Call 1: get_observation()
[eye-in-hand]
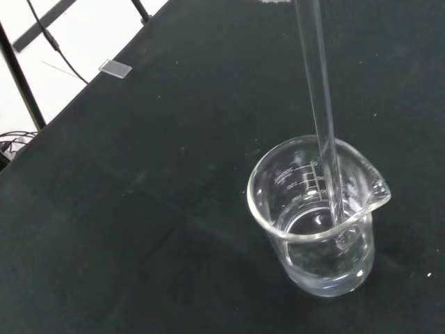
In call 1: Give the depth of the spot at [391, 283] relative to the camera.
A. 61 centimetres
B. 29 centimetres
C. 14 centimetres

B

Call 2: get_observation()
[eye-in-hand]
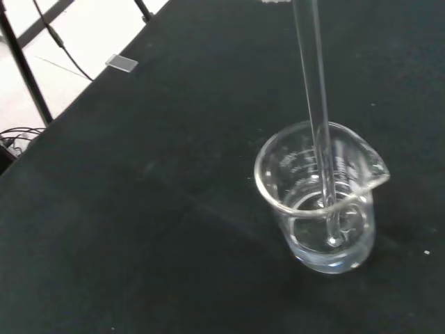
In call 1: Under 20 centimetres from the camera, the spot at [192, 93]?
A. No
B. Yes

A

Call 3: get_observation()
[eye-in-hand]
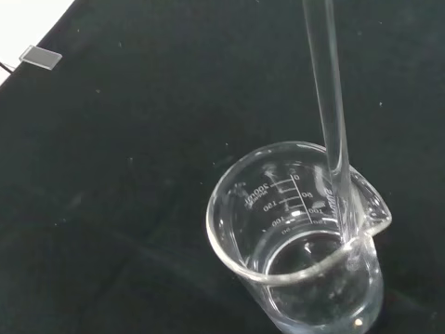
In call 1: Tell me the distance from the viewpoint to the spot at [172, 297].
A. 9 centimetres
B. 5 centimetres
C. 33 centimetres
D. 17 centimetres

C

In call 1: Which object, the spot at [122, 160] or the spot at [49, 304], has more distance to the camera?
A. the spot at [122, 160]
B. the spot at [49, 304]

A

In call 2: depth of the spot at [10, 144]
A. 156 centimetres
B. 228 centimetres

A

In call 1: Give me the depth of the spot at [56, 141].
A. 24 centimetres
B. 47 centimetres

B

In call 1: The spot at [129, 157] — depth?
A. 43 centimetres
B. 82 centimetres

A

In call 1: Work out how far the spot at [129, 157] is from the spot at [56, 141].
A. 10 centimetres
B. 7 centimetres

A

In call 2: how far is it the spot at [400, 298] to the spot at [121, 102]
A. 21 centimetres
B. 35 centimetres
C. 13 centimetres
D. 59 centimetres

B

